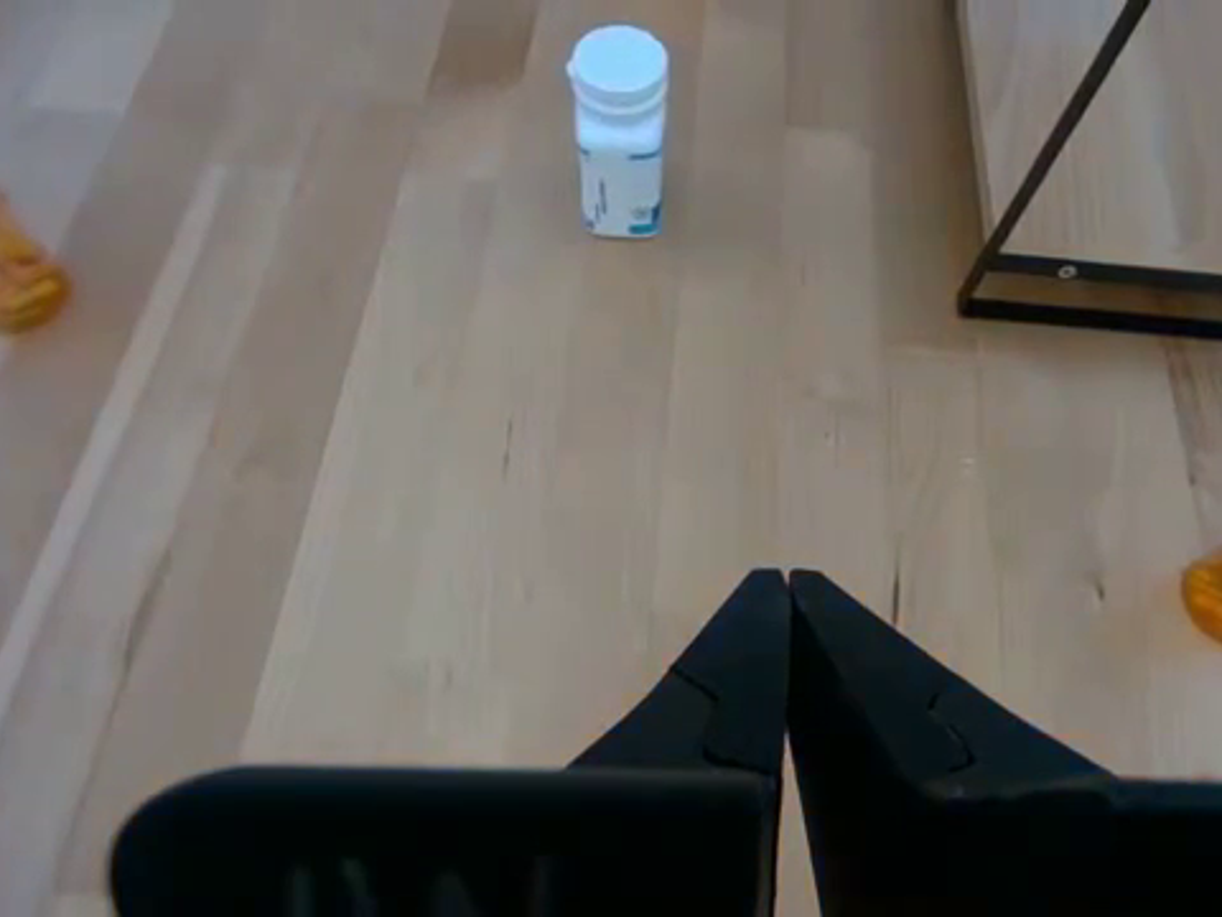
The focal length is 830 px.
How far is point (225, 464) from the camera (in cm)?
33.5
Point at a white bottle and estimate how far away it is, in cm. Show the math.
Location: (619, 59)
Endpoints: (576, 131), (663, 131)
Size in pixels = 663 - 576 = 87 px
Real size ≈ 3.6 cm
Depth = focal length * real size / size in pixels = 830 * 3.6 / 87 = 34.3 cm
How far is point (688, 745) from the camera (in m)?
0.061
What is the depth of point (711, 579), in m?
0.333
